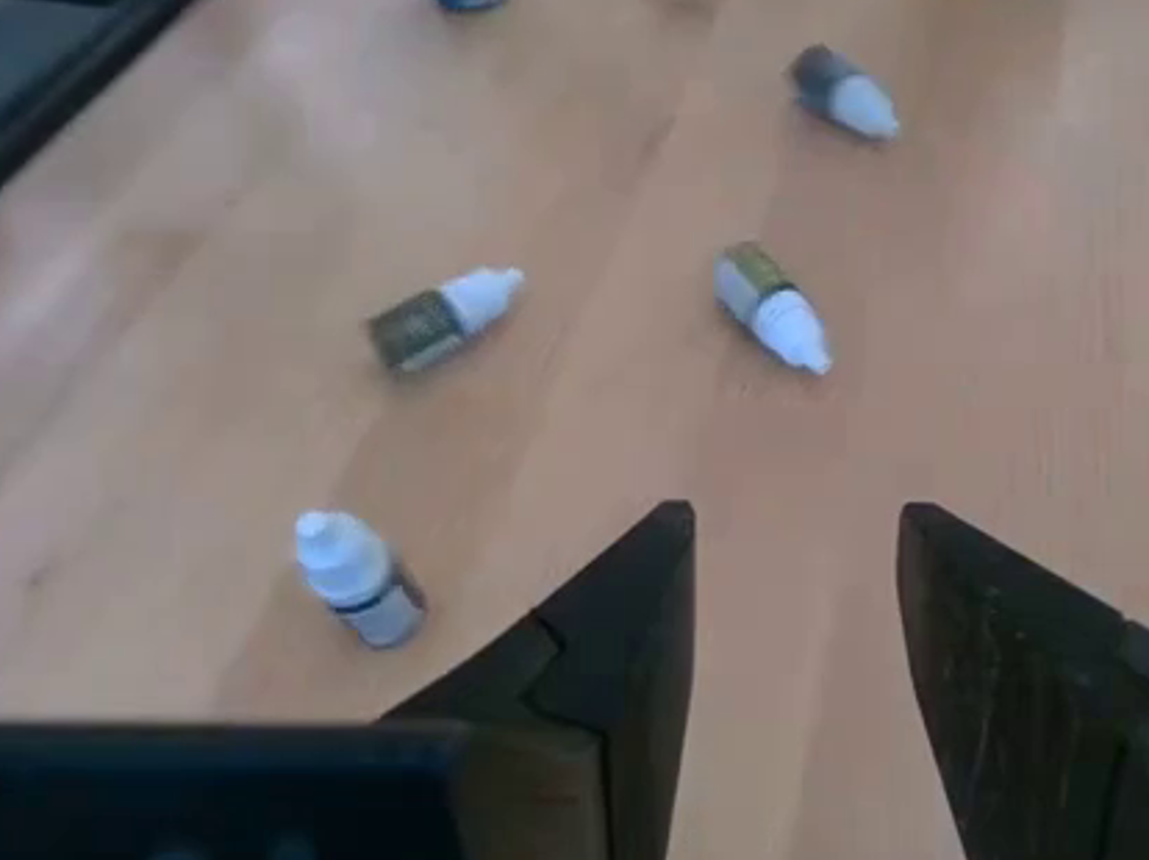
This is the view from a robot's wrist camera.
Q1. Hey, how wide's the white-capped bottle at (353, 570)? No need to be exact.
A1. ~0.02 metres.

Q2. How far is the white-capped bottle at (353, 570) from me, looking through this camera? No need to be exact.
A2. ~0.19 metres.

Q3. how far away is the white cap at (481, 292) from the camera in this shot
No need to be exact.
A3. ~0.27 metres.

